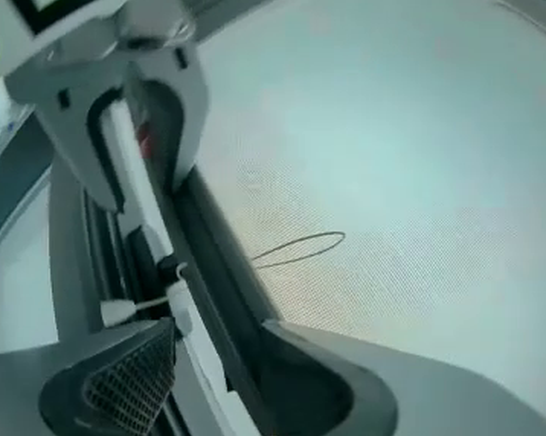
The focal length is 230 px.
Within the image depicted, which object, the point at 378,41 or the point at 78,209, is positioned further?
the point at 378,41

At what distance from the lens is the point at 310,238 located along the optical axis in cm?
20.4

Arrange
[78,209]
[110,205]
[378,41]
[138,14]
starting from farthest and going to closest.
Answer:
[378,41]
[78,209]
[110,205]
[138,14]

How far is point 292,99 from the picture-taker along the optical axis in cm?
25.9

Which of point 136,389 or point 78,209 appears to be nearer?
point 136,389

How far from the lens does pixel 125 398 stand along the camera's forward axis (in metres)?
0.055

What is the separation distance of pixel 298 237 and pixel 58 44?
0.209 m

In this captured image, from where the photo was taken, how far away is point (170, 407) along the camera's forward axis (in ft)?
0.421

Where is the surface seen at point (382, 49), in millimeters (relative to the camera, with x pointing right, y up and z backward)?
(154, 215, -258)

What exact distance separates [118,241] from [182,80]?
0.160 metres

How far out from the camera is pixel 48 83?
2.62 inches

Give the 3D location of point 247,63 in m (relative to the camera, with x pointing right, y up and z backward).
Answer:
(-0.028, 0.230, -0.301)

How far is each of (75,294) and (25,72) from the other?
17.9cm

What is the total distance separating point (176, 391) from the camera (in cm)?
14.2

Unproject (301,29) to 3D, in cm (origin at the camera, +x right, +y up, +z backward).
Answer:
(5.9, 29.2, -30.5)

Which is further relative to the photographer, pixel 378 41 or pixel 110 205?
pixel 378 41

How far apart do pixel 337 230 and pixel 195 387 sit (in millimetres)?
180

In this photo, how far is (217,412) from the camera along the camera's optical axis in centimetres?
16.2

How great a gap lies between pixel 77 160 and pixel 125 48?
0.071 m

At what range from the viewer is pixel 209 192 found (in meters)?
0.161

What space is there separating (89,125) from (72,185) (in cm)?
17.2

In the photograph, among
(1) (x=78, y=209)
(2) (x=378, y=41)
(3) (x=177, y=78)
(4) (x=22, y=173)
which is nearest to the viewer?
(3) (x=177, y=78)

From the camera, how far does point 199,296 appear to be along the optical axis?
0.130 metres
